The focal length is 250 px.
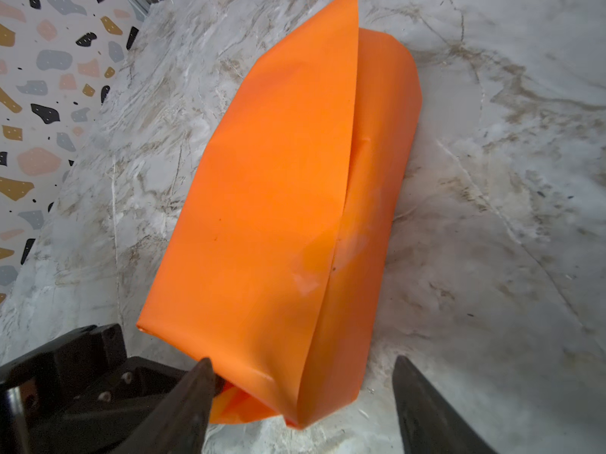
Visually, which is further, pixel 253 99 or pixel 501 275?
pixel 253 99

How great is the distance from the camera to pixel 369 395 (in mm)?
166

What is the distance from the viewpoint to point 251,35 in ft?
1.154

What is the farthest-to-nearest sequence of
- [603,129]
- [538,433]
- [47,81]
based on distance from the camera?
1. [47,81]
2. [603,129]
3. [538,433]

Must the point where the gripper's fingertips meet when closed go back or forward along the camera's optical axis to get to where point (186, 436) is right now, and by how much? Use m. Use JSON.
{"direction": "back", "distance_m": 0.019}

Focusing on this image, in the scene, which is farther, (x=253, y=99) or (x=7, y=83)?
(x=7, y=83)

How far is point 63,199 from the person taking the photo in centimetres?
48.2

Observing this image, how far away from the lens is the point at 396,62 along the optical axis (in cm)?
15.0

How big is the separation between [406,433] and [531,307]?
0.369 feet

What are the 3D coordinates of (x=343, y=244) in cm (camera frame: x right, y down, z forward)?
(1.9, 0.8, 12.0)

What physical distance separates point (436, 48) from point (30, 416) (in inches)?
13.93

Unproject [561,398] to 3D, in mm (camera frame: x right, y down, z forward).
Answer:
(130, 81, 128)

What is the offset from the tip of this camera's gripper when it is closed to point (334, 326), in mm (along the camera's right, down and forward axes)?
(13, -9, 18)

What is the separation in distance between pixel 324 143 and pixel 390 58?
0.215ft

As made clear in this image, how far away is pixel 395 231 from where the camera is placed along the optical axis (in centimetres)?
18.8

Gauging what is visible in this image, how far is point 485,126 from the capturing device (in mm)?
181

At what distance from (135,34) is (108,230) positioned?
1.647ft

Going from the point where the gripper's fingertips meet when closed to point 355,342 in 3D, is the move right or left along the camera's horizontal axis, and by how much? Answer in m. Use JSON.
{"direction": "right", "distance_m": 0.027}

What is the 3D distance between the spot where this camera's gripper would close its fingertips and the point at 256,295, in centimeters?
4.4

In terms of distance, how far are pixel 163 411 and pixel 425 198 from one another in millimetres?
184

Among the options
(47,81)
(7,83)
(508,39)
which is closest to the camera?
(508,39)

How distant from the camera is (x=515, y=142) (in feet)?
0.557

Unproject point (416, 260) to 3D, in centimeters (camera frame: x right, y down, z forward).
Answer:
(7.9, 2.2, 17.7)

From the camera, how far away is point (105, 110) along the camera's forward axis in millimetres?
515

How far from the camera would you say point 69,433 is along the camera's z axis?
12.7 cm

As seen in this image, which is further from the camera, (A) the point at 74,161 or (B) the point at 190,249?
(A) the point at 74,161

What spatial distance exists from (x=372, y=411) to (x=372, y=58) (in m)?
0.202
